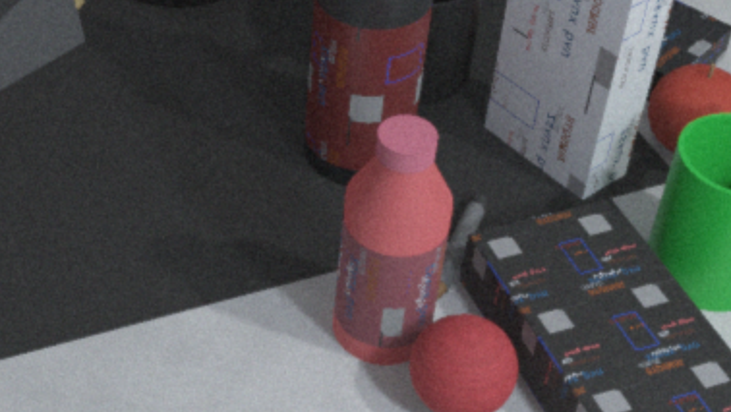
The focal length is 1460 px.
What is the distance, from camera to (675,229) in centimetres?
85.9

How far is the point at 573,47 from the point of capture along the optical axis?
884 millimetres

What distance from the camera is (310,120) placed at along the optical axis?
92.0cm

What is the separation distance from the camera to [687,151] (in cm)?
87.3

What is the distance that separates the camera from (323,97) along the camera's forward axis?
0.893 meters

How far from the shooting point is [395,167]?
0.744 meters

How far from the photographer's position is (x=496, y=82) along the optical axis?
3.125ft

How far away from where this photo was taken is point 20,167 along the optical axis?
918 mm
